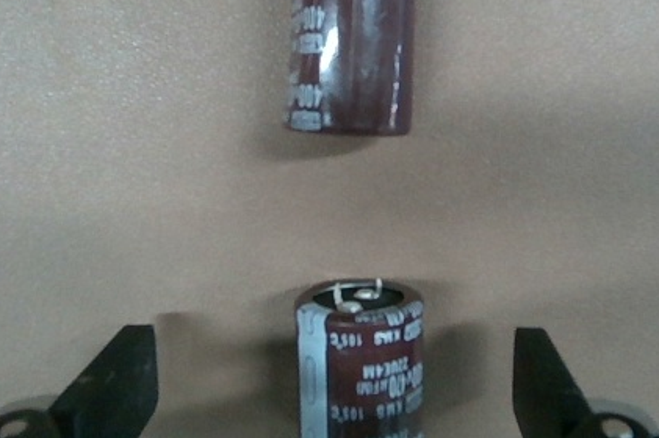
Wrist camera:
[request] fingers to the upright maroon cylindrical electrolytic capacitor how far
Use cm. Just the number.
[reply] 3.6
